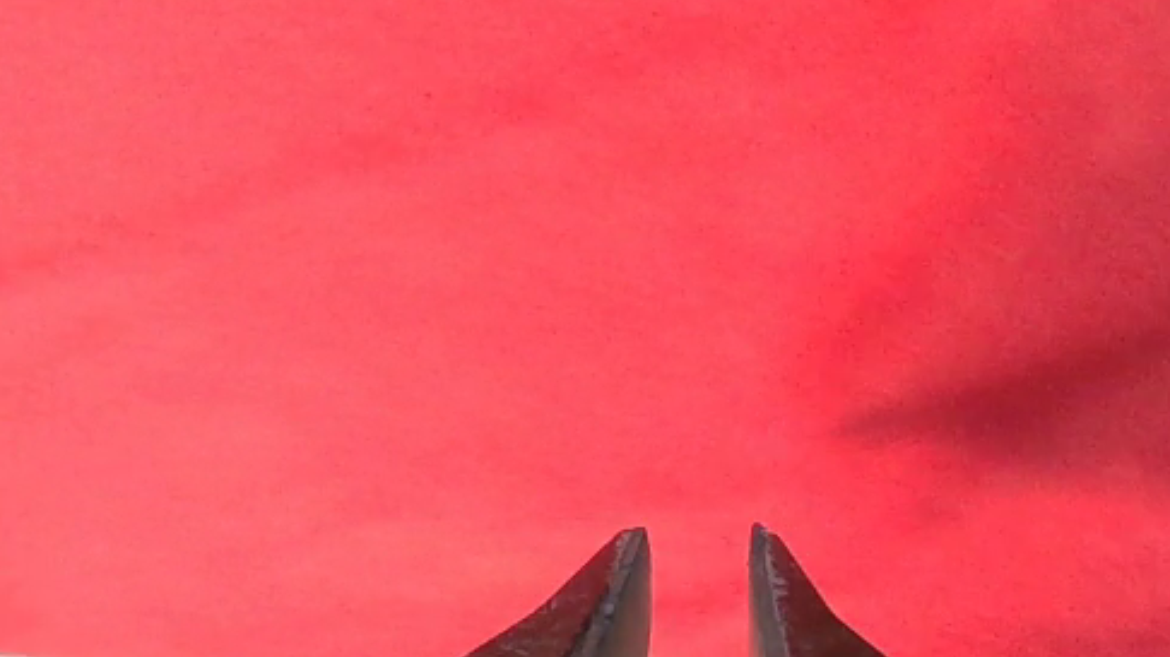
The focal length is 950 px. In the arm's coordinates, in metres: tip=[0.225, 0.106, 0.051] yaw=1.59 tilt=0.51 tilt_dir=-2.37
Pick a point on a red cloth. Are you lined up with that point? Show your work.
Red cloth: at (990, 225)
Where the gripper would land: (782, 432)
Gap right in the image ≈ 0.034 m
Gap up in the image ≈ 0.044 m
Image right, in the arm's axes = (cos(yaw), sin(yaw)) = (cos(1.59), sin(1.59)) = (-0.019, 1.000)
Image up, in the arm's axes = (-sin(yaw), cos(yaw)) = (-1.000, -0.019)
Move = gap right · image right + gap up · image up = 0.034 · (-0.019, 1.000) + 0.044 · (-1.000, -0.019) = (-0.045, 0.033) m
New position = tip + move = (0.225, 0.106) + (-0.045, 0.033) = (0.180, 0.139) m
Length of the move = √((-0.045)² + 0.033²) = 0.056 m
Lined up (within 0.02 m)? 0.056 ≥ 0.02, so no
